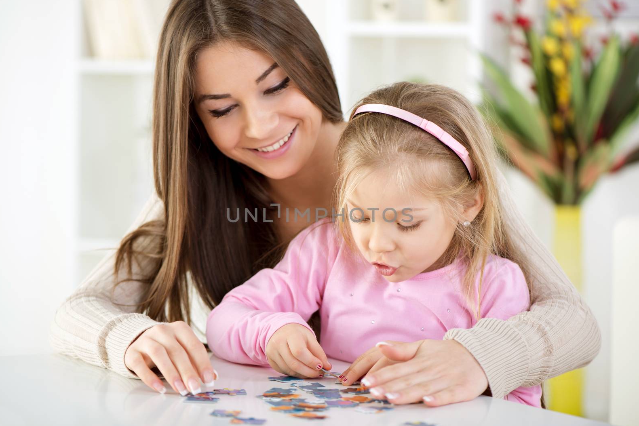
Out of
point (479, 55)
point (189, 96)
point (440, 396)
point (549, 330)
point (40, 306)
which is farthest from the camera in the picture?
point (40, 306)

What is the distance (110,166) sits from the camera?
3.02m

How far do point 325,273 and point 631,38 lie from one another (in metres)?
2.00

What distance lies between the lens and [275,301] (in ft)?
3.87

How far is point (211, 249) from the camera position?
1401mm

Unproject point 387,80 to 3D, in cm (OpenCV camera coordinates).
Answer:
(33, -64, 306)

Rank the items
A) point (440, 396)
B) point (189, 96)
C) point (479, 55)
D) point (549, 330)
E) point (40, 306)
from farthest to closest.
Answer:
1. point (40, 306)
2. point (479, 55)
3. point (189, 96)
4. point (549, 330)
5. point (440, 396)

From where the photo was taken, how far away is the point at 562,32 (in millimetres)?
2539

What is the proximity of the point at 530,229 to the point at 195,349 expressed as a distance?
69 centimetres

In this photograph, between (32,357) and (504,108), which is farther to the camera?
(504,108)

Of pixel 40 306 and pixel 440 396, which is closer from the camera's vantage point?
pixel 440 396

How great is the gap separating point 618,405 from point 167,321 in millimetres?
999

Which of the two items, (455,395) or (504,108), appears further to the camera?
(504,108)

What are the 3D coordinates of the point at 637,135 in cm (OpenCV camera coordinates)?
(148, -36, 293)

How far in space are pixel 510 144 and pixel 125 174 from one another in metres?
1.79

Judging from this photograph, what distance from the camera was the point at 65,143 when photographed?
9.47ft

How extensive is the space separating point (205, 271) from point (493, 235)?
633mm

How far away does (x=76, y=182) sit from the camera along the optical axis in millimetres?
2893

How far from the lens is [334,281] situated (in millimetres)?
1195

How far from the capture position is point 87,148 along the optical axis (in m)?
2.96

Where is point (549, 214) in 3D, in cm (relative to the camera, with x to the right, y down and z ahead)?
(110, 1, 301)

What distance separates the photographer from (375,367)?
0.87 meters

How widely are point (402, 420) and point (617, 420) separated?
86 cm
